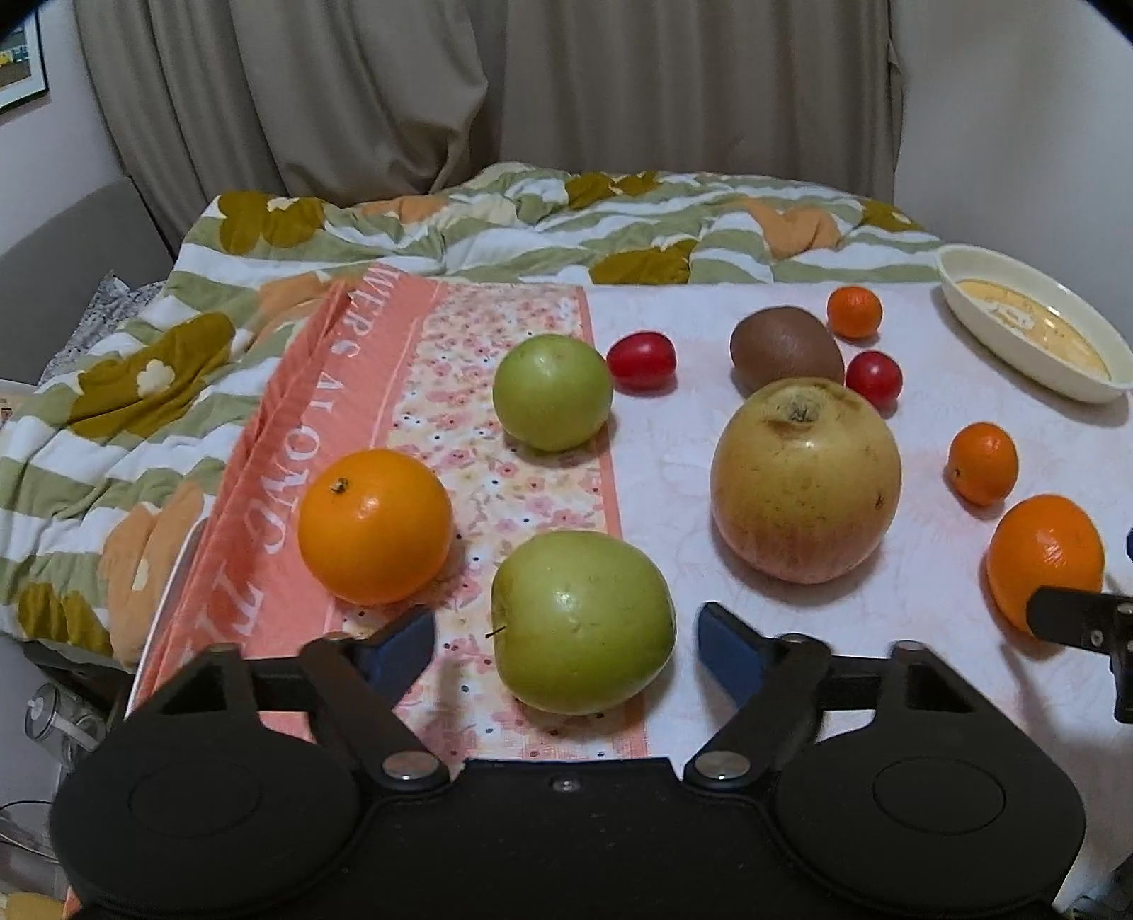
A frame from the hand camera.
How broad is the green fruit at pixel <584, 624>?
A) 10.6 cm
B) 5.1 cm

B

Does the cream bowl or the green fruit at pixel <584, 624> sit farther from the camera?
A) the green fruit
B) the cream bowl

B

